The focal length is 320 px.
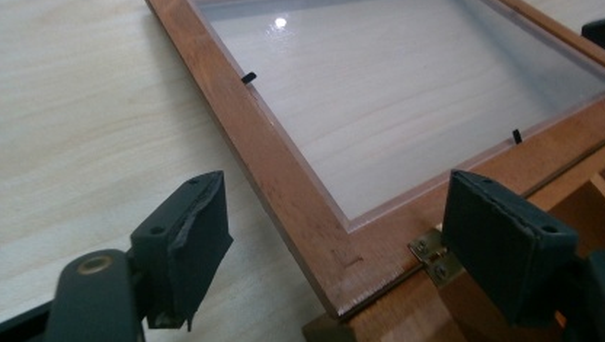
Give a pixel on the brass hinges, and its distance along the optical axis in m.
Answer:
(432, 252), 0.087 m

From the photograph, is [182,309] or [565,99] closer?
[182,309]

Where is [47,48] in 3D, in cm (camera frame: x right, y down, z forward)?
(-12.6, -6.0, 15.6)

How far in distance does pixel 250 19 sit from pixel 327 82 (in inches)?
2.53

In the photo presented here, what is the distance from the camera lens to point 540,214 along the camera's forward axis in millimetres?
67

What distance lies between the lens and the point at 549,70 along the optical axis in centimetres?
26.2

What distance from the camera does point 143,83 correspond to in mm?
160

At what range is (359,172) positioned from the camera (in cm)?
16.8

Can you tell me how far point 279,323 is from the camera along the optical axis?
12.7 cm

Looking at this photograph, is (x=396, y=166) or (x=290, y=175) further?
(x=396, y=166)

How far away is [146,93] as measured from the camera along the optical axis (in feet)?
0.517

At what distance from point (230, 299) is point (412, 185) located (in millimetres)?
109

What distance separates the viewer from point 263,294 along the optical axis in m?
0.130

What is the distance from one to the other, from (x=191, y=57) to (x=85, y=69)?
65 millimetres

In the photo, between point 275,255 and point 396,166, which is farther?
point 396,166

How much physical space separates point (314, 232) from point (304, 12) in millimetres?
180

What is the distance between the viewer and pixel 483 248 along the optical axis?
0.076 meters

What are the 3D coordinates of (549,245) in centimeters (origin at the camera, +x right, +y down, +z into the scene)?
(4.8, 1.4, 6.1)
